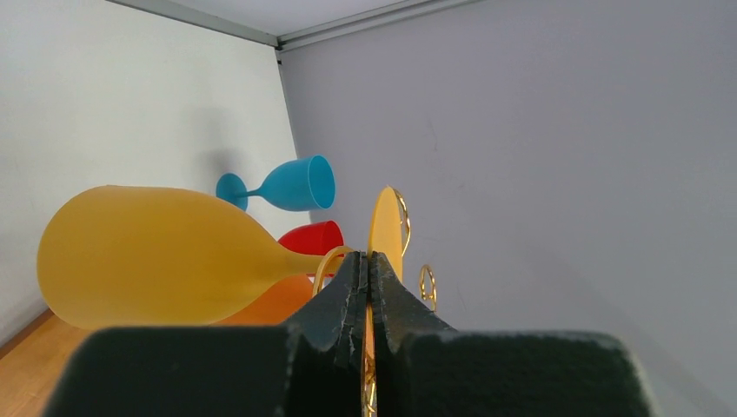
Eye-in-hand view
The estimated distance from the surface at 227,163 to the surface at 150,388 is 634 mm.
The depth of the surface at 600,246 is 752 mm.
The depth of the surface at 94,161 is 411 mm.
